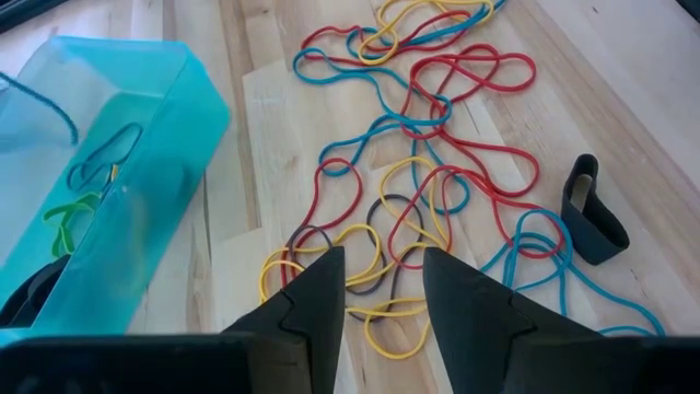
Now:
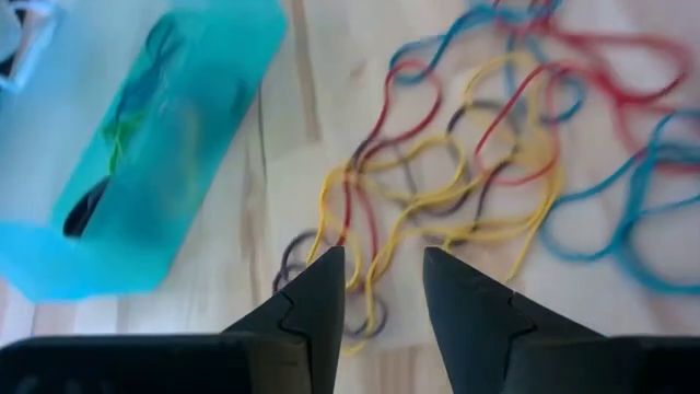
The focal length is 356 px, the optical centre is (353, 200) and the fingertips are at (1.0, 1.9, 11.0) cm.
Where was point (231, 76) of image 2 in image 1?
[178, 161]
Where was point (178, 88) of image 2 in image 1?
[130, 172]
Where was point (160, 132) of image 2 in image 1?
[113, 216]
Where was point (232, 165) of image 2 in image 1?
[177, 250]
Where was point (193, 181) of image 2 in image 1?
[141, 264]
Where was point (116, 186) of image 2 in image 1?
[69, 272]
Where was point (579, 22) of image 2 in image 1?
[465, 133]
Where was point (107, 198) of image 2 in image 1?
[60, 285]
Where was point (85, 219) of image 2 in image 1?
[31, 308]
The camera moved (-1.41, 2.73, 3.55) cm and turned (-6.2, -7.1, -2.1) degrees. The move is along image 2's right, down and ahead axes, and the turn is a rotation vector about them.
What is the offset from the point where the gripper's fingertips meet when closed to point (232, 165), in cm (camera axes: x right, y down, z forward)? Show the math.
Same point in image 1: (177, 250)
Lens distortion: small
Corrected for the turn = (177, 250) rotated by (6.2, 7.1, 2.1) degrees = (229, 204)
Disparity in y = 204 − 165 = 39 px
Pixels from centre = 204 − 200 = 4 px
Depth = (focal length × move down − pixels from centre × move ahead) / disparity = (356 × 2.73 − 4 × 3.55) / 39 = (971.88 − 14.2) / 39 = 957.68 / 39 = 24.6 cm
Right of the camera = (x − centre x) × depth / focal length = (232 − 353) × 24.6 / 356 = -8.4 cm
Down from the camera = (y − centre y) × depth / focal length = (165 − 200) × 24.6 / 356 = -2.4 cm
Offset = (right, down, depth) − fingertips = (-8.4, -2.4, 24.6) − (1.0, 1.9, 11.0) = (-9.4, -4.3, 13.6) cm
If I closed now, would that point be between the fingertips? no
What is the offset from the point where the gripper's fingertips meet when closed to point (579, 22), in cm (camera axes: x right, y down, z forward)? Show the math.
Same point in image 1: (465, 133)
Lens distortion: small
Corrected for the turn = (465, 133) rotated by (6.2, 7.1, 2.1) degrees = (523, 93)
Disparity in y = 93 − 22 = 71 px
Pixels from centre = 93 − 200 = -107 px
Depth = (focal length × move down − pixels from centre × move ahead) / disparity = (356 × 2.73 − (-107) × 3.55) / 71 = (971.88 − (-379.85)) / 71 = 1351.73 / 71 = 19.0 cm
Right of the camera ≈ 12.3 cm
Down from the camera ≈ -9.7 cm
Offset = (right, down, depth) − fingertips = (12.3, -9.7, 19.0) − (1.0, 1.9, 11.0) = (11.3, -11.6, 8.0) cm
If I closed now, would that point be between the fingertips? no
